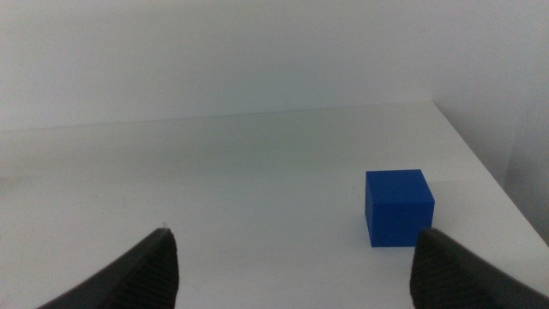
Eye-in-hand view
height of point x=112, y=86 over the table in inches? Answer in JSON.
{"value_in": 2.5}

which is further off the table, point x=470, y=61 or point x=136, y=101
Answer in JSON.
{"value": "point x=470, y=61"}

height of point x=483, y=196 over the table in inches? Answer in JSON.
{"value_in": 0.0}

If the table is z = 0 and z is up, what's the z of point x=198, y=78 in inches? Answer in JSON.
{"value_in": 2.7}

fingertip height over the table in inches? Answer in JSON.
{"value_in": 6.4}

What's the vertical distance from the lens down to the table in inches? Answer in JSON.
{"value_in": 9.8}

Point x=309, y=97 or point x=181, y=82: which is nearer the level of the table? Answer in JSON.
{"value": "point x=309, y=97"}

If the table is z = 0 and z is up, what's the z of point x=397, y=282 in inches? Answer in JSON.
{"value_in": 0.0}

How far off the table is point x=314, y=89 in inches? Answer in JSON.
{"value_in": 1.4}

